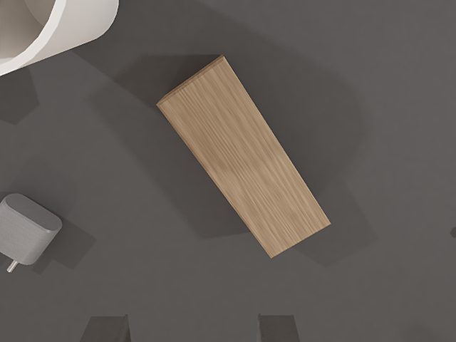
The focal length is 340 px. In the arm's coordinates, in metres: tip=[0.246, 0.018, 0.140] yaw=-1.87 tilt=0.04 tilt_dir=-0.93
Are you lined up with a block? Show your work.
Block: at (243, 157)
Spot straight below the gripper: (204, 181)
Gap right in the image ≈ 0.023 m
Gap up in the image ≈ 0.030 m
Image right, in the arm's axes = (cos(yaw), sin(yaw)) = (cos(-1.87), sin(-1.87)) = (-0.295, -0.956)
Image up, in the arm's axes = (-sin(yaw), cos(yaw)) = (0.956, -0.295)
Move = gap right × image right + gap up × image up = 0.023 × (-0.295, -0.956) + 0.030 × (0.956, -0.295) = (0.022, -0.031) m
Goal = tip + move = (0.246, 0.018) + (0.022, -0.031) = (0.268, -0.013) m
Length of the move = √(0.022² + (-0.031)²) = 0.038 m
Lined up (within 0.02 m)? 0.038 ≥ 0.02, so no
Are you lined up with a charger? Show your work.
Charger: at (25, 229)
Spot straight below the gripper: (204, 181)
Gap right in the image ≈ -0.119 m
Gap up in the image ≈ -0.025 m
Image right, in the arm's axes = (cos(yaw), sin(yaw)) = (cos(-1.87), sin(-1.87)) = (-0.295, -0.956)
Image up, in the arm's axes = (-sin(yaw), cos(yaw)) = (0.956, -0.295)
Move = gap right × image right + gap up × image up = -0.119 × (-0.295, -0.956) + (-0.025) × (0.956, -0.295) = (0.011, 0.121) m
Goal = tip + move = (0.246, 0.018) + (0.011, 0.121) = (0.257, 0.139) m
Length of the move = √(0.011² + 0.121²) = 0.121 m
Lined up (within 0.02 m)? 0.121 ≥ 0.02, so no
